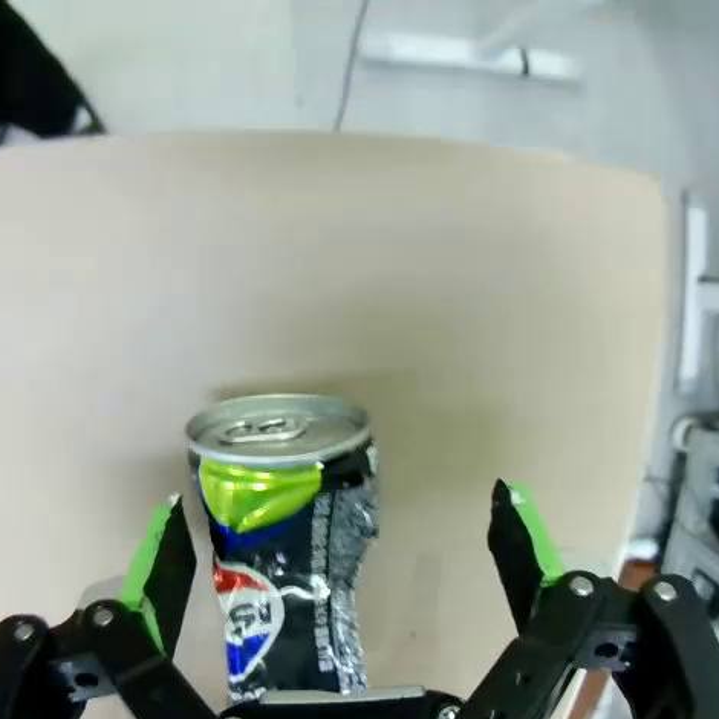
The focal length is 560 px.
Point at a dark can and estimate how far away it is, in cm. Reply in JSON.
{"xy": [282, 462], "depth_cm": 13.6}
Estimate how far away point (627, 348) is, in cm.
18.8
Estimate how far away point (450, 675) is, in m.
0.215
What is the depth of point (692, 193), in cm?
104.0
